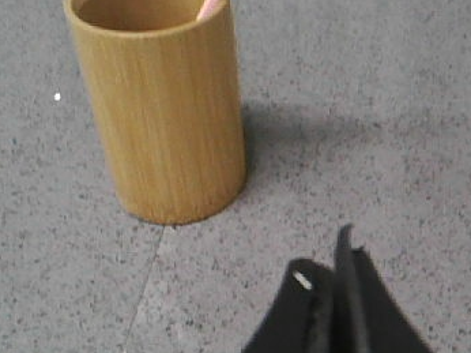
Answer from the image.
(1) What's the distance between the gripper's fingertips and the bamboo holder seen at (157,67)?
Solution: roughly 22.9 cm
